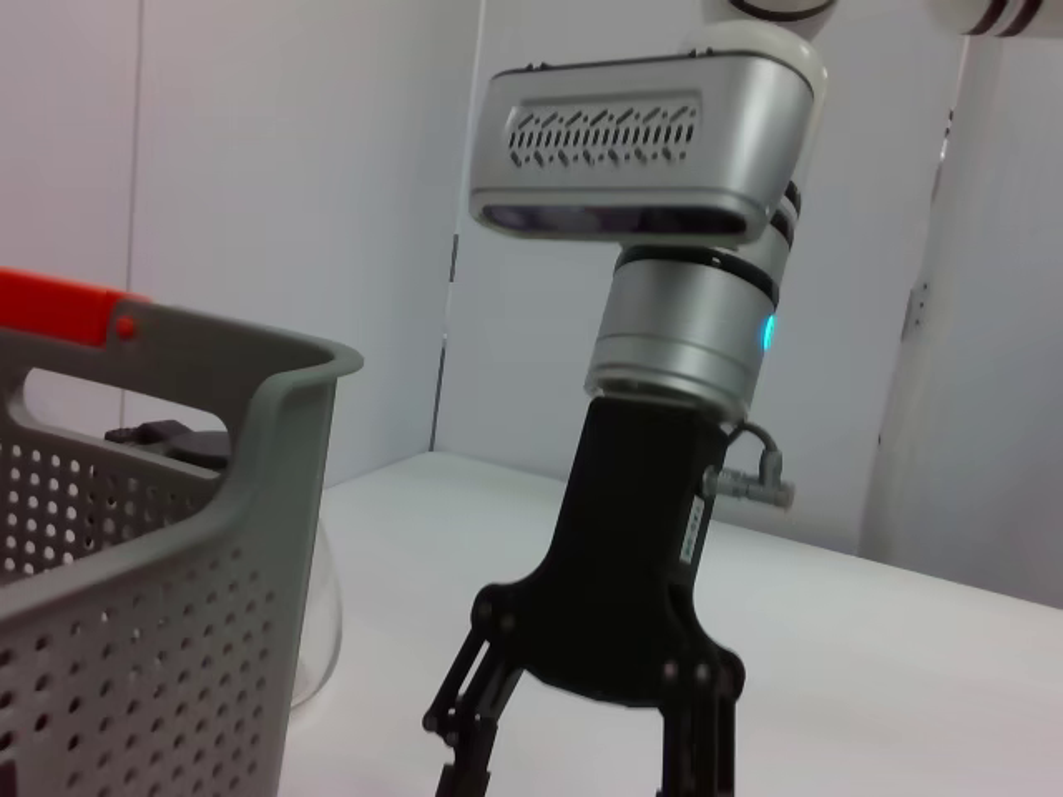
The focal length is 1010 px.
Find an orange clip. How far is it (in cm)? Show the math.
Pixel: (50, 299)
Edge pixels: (53, 338), (65, 281)
Span in the image = √((65 − 53)² + (338 − 281)²) = 58 px
Real span ≈ 2.4 cm
Distance from the camera = focal length × real span / span in the image = 1010 × 2.4 / 58 = 41.8 cm
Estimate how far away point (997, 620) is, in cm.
72.2
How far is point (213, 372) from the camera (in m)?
0.39
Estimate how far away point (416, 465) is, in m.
0.90
